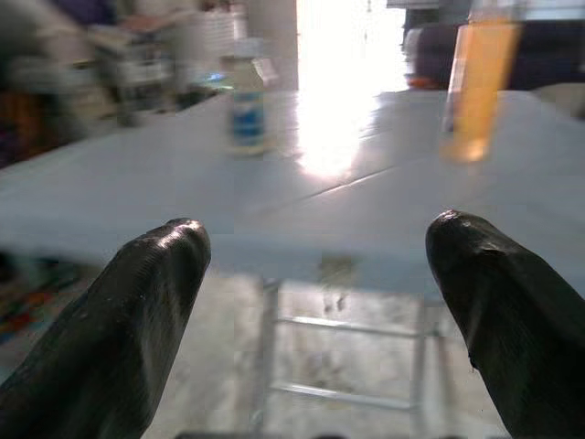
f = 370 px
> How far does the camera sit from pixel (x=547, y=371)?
6.0 centimetres
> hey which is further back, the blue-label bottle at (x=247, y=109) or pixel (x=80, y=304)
the blue-label bottle at (x=247, y=109)
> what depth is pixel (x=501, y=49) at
39.0 centimetres
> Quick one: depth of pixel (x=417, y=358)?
85.2 centimetres
